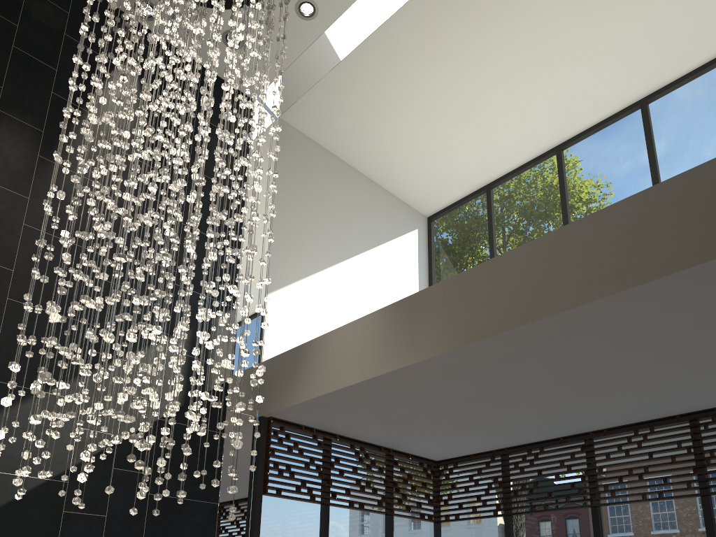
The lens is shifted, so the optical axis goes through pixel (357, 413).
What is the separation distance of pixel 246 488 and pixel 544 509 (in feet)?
8.73

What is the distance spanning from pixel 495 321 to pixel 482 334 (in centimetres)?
11

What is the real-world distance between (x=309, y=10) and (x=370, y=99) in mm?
1015

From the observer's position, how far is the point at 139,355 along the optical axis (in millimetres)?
3550

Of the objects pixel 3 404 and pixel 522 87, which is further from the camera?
pixel 522 87

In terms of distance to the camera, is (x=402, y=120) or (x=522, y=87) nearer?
(x=522, y=87)

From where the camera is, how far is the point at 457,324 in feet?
12.1

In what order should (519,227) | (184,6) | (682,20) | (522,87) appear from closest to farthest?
(184,6)
(682,20)
(522,87)
(519,227)

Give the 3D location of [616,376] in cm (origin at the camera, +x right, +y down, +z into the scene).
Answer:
(173, -25, 403)

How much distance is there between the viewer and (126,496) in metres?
4.15

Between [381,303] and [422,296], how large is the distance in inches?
103

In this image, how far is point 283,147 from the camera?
597 centimetres

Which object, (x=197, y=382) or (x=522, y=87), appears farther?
(x=522, y=87)

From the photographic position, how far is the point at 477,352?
368 cm

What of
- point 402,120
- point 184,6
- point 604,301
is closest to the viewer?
point 604,301

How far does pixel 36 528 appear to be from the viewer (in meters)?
3.72

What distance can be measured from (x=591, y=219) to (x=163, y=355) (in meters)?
2.51

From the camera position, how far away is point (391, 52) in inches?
208

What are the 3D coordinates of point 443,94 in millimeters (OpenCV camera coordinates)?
(811, -3024, 5710)

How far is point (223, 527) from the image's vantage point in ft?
15.2

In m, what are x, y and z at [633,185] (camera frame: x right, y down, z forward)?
(2.56, -2.12, 5.61)

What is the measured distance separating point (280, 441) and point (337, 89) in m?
3.38

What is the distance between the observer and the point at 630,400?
4.48 m
